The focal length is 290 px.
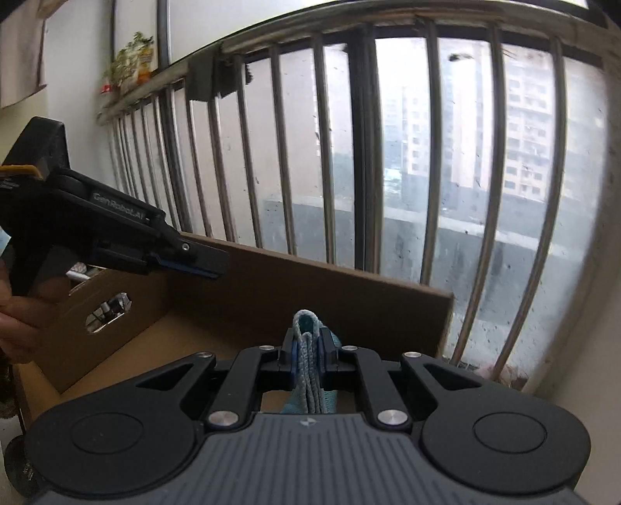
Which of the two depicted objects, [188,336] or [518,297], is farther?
[518,297]

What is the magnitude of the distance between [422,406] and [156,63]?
1.256 meters

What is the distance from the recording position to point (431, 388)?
6.7 centimetres

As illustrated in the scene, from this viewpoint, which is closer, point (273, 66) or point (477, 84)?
point (477, 84)

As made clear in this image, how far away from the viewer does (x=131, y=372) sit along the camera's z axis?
0.313 meters

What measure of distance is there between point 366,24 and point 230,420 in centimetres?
55.6

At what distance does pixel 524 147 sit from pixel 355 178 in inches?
13.50

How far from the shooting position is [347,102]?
20.39 inches

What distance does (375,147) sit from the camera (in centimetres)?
50.1

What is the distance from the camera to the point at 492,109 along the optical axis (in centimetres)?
35.2

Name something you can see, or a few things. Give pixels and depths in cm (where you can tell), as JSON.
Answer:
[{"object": "open cardboard box", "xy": [349, 303]}, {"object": "barred window", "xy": [427, 175]}, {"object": "plant", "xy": [131, 62], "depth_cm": 79.9}, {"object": "folded light-blue knitted cloth", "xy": [308, 365]}]

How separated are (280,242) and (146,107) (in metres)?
0.775

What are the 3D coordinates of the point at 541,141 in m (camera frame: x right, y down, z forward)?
(0.370, -0.205, 0.324)

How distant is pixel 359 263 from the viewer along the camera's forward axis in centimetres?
67.2

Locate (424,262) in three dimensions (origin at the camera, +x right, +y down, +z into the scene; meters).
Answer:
(0.223, -0.012, 0.543)

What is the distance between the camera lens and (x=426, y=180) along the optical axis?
19.08 inches

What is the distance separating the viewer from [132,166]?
3.506 ft

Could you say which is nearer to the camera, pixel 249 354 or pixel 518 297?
pixel 249 354
